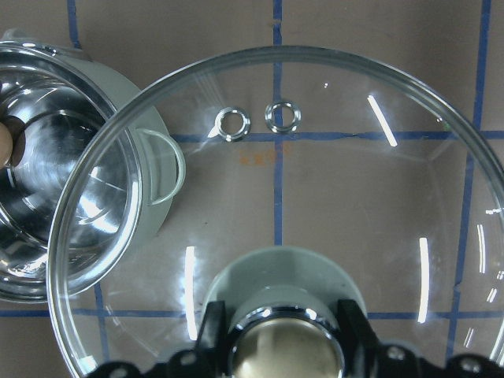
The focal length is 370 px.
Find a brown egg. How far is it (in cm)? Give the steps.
Position in the image: (5, 138)
Edges: (6, 127), (6, 164)
Apparent size = 164 - 127 = 37 px
True size ~ 4.1 cm
Depth = focal length * true size / apparent size = 370 * 4.1 / 37 = 41.0 cm
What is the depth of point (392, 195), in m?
0.460
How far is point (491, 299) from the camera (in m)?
0.481
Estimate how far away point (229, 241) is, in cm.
47.9
